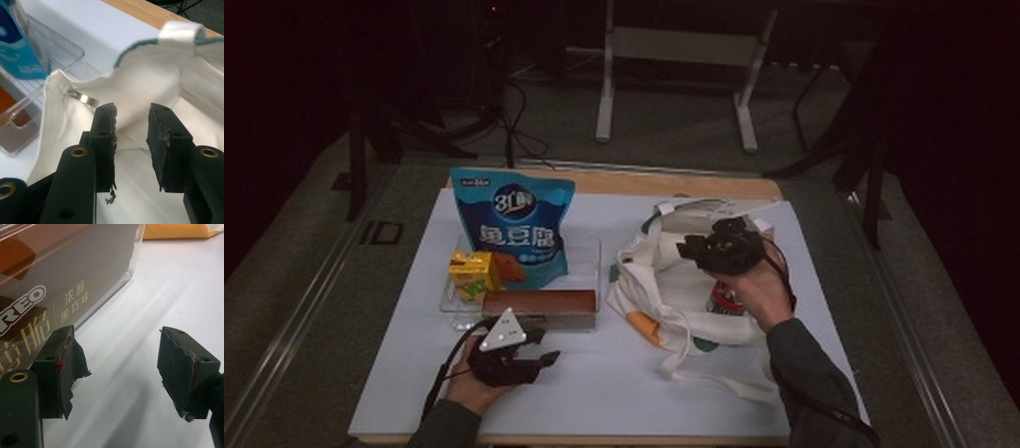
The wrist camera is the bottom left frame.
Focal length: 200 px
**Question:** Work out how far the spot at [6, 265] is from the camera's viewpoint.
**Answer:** 6.6 cm

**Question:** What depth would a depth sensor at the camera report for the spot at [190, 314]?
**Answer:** 15.7 cm

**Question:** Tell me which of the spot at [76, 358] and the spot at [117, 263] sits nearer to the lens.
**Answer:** the spot at [76, 358]

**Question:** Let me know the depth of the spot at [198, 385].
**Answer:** 7.0 cm

